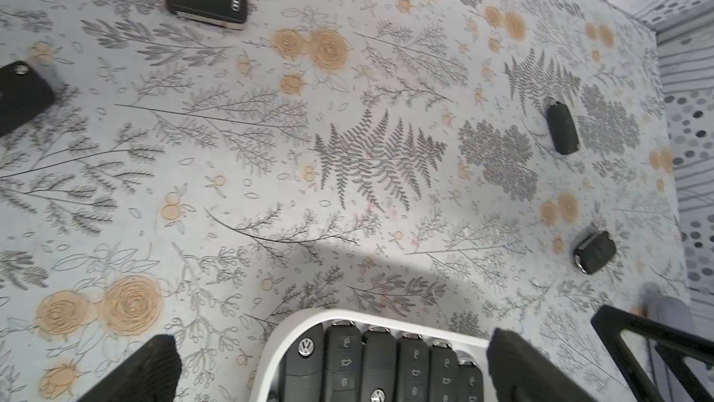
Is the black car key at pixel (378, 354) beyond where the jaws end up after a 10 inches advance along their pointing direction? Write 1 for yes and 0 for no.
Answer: 0
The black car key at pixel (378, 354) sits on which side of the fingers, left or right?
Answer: Right.
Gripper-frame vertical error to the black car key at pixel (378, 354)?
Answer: 6.9 inches down.
